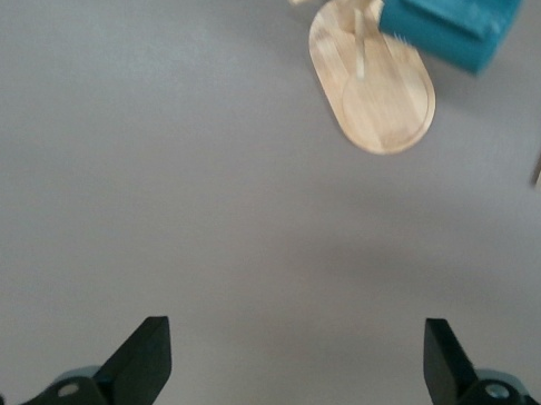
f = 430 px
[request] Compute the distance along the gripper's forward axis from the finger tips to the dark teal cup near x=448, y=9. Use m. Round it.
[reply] about 0.18m
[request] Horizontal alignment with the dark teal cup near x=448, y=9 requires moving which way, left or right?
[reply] right
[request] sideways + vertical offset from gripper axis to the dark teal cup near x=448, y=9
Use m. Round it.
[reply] 0.10m right / 0.18m up
